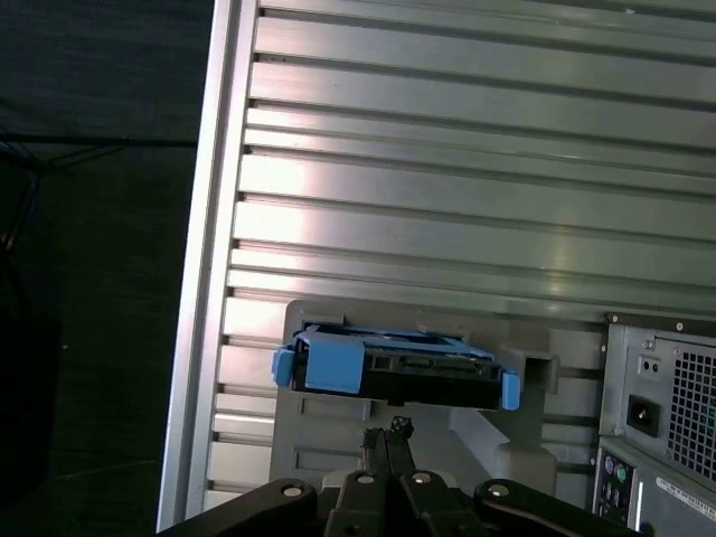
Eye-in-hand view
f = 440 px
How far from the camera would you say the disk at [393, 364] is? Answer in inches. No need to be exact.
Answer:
8 in
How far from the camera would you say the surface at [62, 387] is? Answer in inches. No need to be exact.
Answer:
45 in
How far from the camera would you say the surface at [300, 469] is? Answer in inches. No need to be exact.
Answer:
13 in
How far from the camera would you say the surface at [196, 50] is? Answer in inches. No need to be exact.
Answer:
46 in
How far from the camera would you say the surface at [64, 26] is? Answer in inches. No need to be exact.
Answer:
47 in
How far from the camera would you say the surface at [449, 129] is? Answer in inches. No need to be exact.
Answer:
15 in
